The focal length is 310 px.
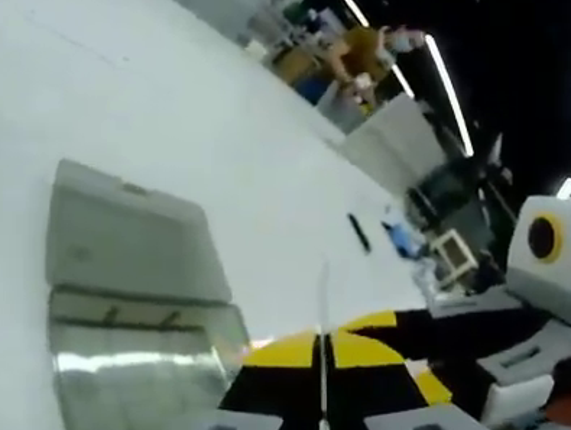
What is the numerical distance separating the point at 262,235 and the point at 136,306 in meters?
0.260

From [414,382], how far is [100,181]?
0.274 metres

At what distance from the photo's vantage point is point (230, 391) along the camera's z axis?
2.76 inches

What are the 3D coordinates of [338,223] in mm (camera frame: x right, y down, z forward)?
(125, 20, 715)

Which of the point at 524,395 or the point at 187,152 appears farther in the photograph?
the point at 187,152

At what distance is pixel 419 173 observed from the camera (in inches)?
63.66

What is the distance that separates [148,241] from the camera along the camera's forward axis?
261 millimetres

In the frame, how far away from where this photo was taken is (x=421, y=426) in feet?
0.165

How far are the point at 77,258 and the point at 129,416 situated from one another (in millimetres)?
119

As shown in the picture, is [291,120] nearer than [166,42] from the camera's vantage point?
No

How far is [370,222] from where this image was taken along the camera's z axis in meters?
0.946

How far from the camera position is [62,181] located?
20.7 centimetres

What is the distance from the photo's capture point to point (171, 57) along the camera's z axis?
546mm

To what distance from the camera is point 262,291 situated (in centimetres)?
37.2

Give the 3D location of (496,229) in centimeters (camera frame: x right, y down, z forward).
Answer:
(336.8, 27.3, 409.6)

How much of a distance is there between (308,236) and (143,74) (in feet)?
1.338
